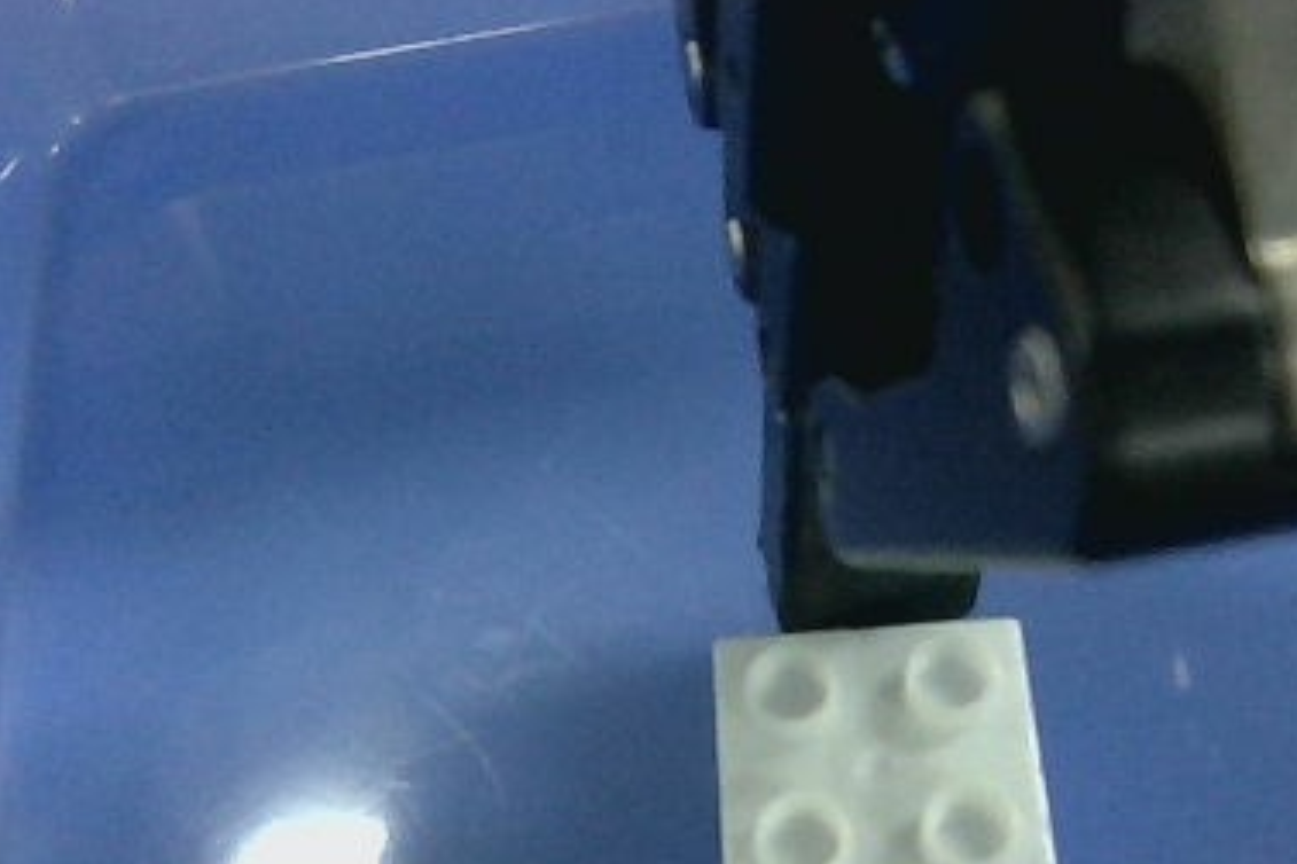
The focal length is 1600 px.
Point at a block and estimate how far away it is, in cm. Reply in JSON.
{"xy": [882, 796], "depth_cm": 15.7}
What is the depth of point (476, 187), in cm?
23.0
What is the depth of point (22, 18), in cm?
23.2
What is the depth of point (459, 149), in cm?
23.4
